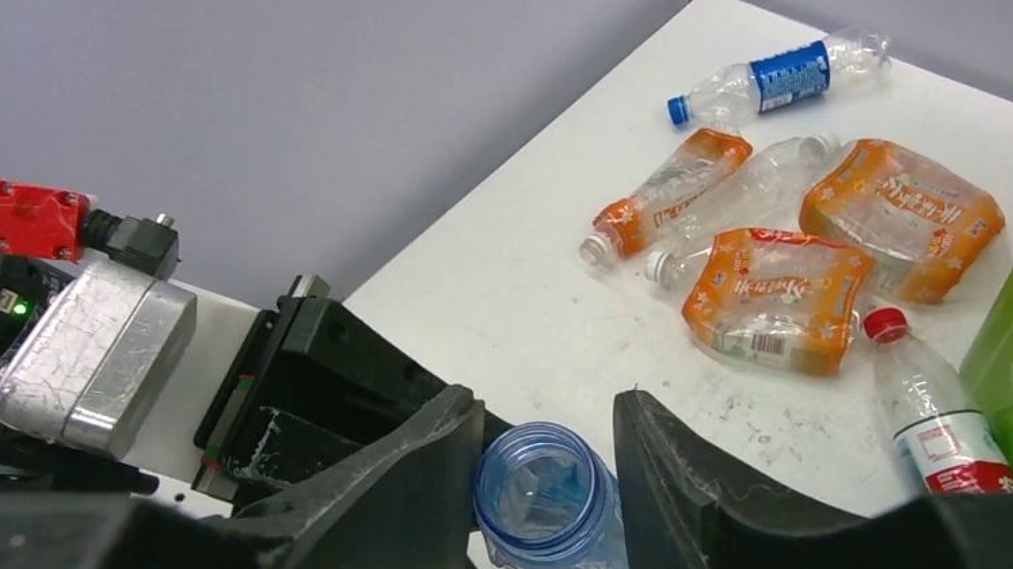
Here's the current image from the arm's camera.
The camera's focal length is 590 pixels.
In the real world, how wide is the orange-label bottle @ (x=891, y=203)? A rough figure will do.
About 0.14 m, judging by the image.
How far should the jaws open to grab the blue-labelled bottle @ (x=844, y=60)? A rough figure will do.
0.05 m wide.
